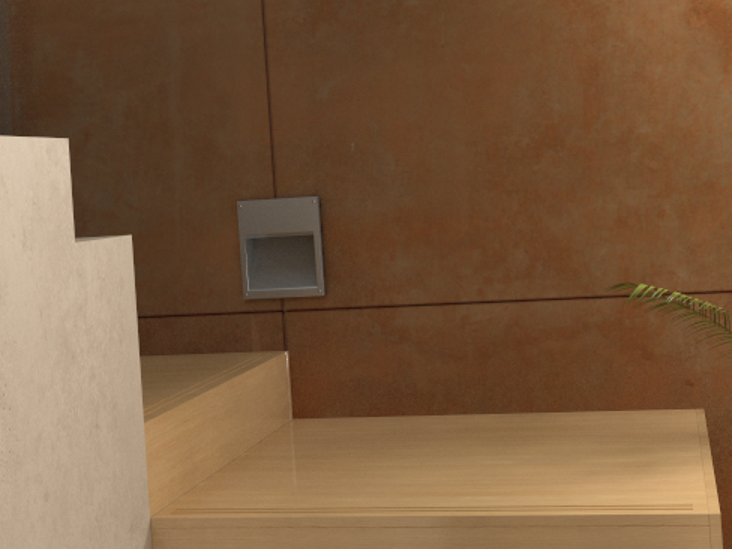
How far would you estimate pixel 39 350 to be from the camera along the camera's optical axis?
2.15 metres

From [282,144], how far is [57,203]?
4.30 feet

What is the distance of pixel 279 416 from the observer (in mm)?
3427

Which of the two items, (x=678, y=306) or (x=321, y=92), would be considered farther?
(x=321, y=92)

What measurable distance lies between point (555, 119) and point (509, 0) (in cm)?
32

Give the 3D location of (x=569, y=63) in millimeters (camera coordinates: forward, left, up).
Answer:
(3309, -509, 528)

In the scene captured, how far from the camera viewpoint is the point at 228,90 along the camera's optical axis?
11.5ft

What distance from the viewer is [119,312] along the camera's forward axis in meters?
2.46

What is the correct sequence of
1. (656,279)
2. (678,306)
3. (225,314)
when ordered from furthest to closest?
(225,314) → (656,279) → (678,306)

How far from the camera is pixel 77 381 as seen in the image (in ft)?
7.48

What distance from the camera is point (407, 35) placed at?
3.39 m

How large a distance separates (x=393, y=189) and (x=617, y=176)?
0.57 meters

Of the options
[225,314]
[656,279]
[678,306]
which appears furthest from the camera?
[225,314]

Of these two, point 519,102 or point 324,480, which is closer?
point 324,480

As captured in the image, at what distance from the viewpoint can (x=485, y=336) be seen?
3.41 m

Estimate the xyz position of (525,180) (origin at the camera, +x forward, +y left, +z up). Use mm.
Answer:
(3356, -404, 237)

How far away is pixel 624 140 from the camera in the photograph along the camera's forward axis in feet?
10.8

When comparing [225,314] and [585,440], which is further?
[225,314]

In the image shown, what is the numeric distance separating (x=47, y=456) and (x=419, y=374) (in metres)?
1.45

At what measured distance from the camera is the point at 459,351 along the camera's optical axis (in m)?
3.43

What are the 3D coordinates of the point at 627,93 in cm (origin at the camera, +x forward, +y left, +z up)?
(328, -65, 45)

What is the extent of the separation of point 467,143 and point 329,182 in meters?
0.38

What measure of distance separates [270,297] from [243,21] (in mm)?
733
